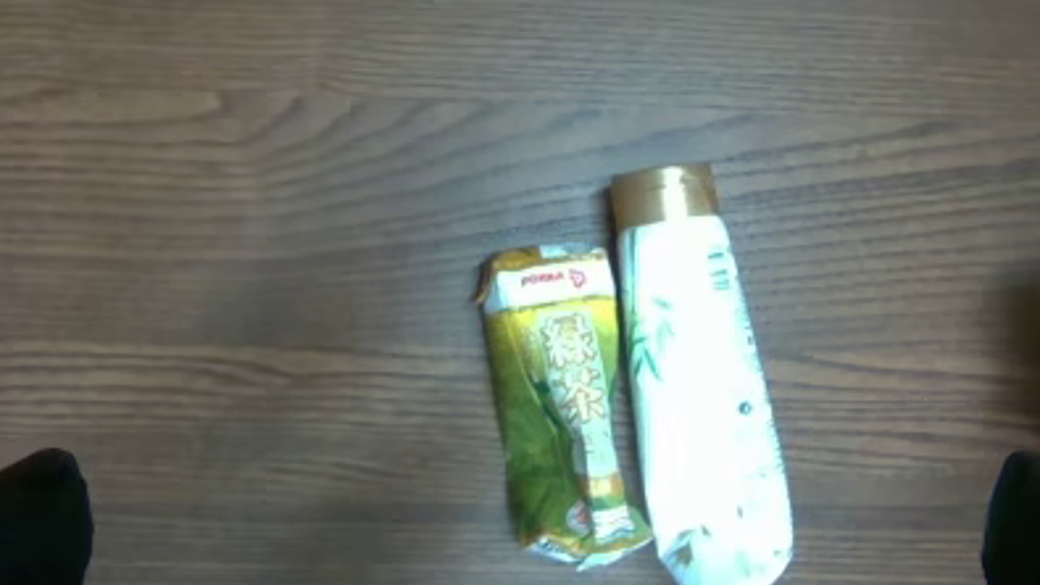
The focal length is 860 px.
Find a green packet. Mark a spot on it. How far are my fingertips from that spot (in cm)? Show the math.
Where the fingertips would meet: pixel (514, 500), depth ≈ 9.5 cm
Green packet: pixel (546, 296), depth ≈ 37.1 cm
Forward = object depth - fingertip depth = 37.1 - 9.5 = 27.6 cm
Right of the fingertips ≈ 1.1 cm
Down from the fingertips ≈ 0.9 cm
Total distance = sqrt(forward^2 + right^2 + down^2) = sqrt(27.6^2 + 1.1^2 + 0.9^2) = 27.6 cm
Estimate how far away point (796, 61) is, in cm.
44.5
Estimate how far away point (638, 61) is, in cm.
43.8
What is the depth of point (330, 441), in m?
0.40
